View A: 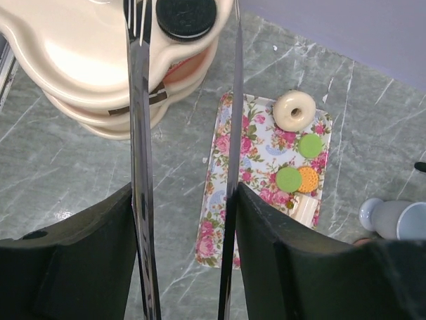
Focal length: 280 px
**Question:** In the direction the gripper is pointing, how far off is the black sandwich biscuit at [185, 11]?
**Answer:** Ignoring sideways offset, the black sandwich biscuit at [185, 11] is ahead of the fingertips along the gripper's pointing direction by 13.9 centimetres.

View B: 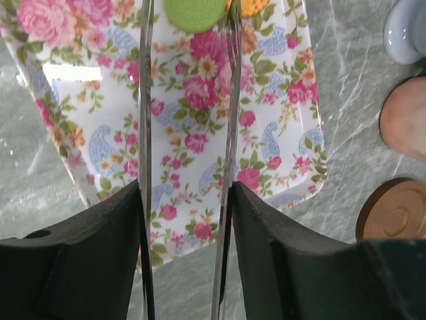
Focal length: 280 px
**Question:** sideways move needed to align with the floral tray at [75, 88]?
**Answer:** The left/right gap between the gripper fingers and the floral tray at [75, 88] measures 8.5 centimetres to the left.

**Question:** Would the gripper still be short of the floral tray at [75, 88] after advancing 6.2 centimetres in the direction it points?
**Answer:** Yes.

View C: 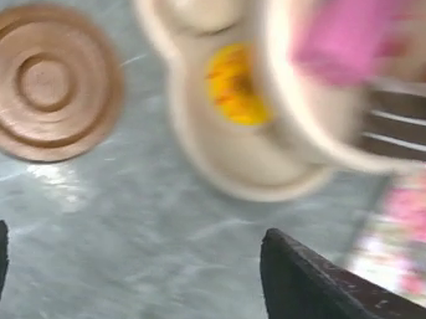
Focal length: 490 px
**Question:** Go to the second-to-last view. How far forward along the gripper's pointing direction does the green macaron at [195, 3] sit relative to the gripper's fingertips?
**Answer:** For the fingertips to be even with the green macaron at [195, 3], the arm must advance 12.9 centimetres.

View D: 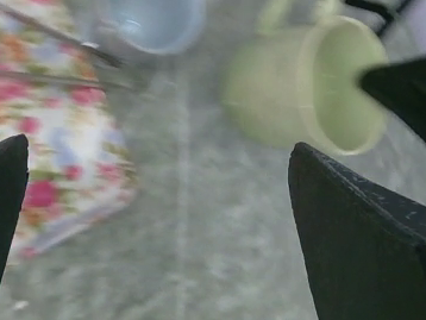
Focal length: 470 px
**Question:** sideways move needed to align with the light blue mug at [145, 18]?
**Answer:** Seen from the wrist camera, the light blue mug at [145, 18] is offset from the fingertips by 2.5 centimetres to the left.

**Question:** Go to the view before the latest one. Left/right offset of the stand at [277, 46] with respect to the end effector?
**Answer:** Relative to the jaws, the side-to-side position of the stand at [277, 46] is 6.7 centimetres to the right.

